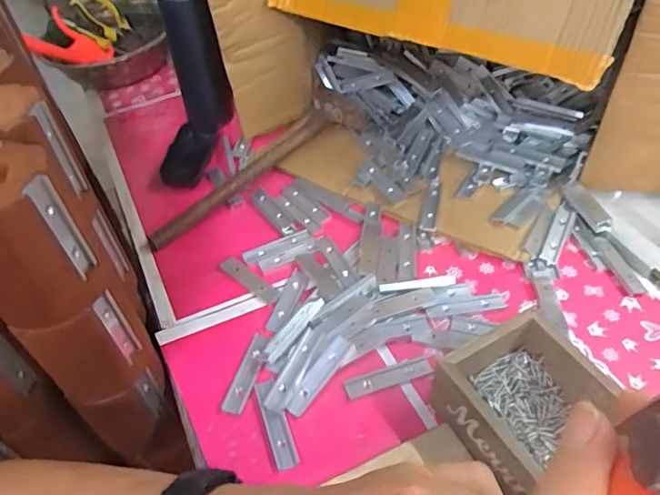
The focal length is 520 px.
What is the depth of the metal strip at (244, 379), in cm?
46.0
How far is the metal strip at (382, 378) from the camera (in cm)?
45.3
